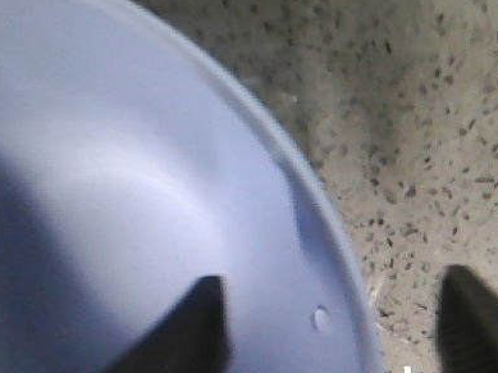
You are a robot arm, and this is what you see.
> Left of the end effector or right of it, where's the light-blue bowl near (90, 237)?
left
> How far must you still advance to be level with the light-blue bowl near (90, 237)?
4.8 centimetres
